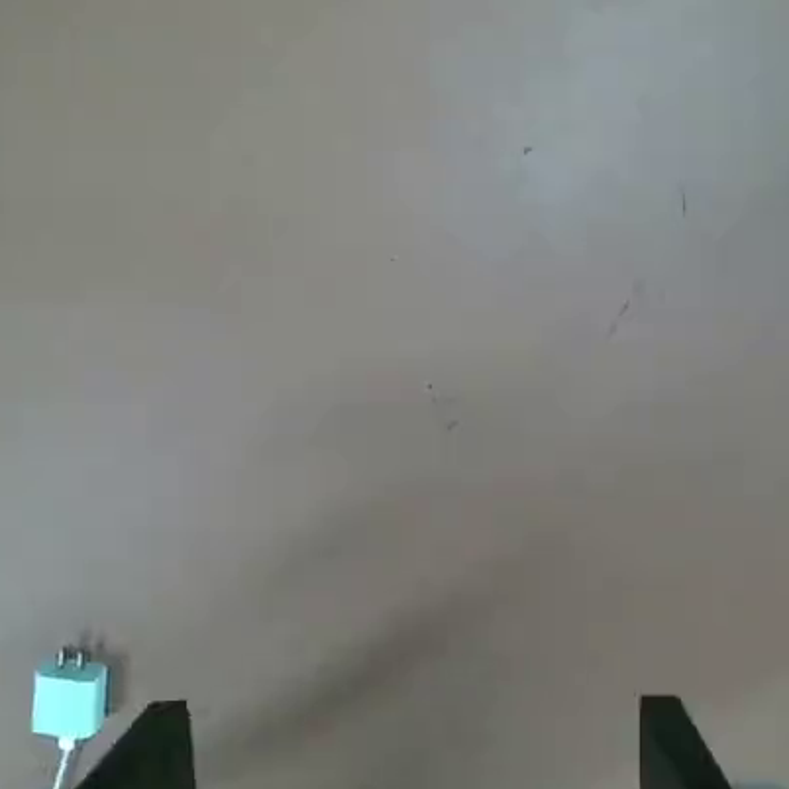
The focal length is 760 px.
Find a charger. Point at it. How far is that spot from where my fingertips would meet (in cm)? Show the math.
Where the fingertips would meet: pixel (422, 703), depth ≈ 15.6 cm
Charger: pixel (67, 701), depth ≈ 50.1 cm
Forward = object depth − fingertip depth = 50.1 − 15.6 = 34.5 cm
Right of the fingertips ≈ -25.5 cm
Down from the fingertips ≈ 12.1 cm
Distance = √(forward² + right² + down²) = √(34.5² + (-25.5)² + 12.1²) = 44.6 cm
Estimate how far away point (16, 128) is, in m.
0.455
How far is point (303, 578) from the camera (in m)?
0.512
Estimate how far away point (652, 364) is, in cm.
48.0
